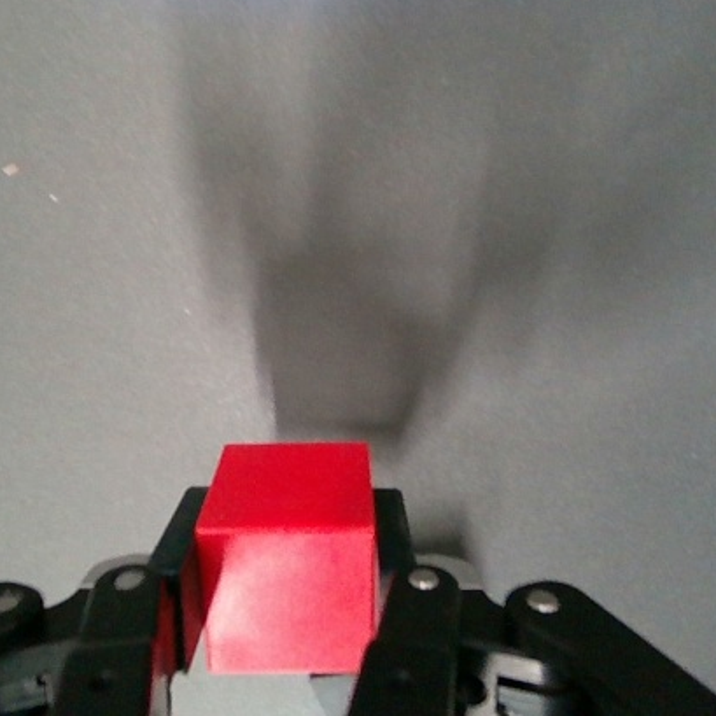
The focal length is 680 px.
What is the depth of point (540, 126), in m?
0.148
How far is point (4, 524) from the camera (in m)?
0.213
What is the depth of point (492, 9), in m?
0.140
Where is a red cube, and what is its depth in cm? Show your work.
Location: (286, 536)
Endpoints: (287, 443), (287, 671)
Size in the image = 671 − 443 = 228 px
Actual size ≈ 4.6 cm
Distance from the camera = focal length × actual size ÷ size in the image = 680 × 4.6 ÷ 228 = 13.7 cm
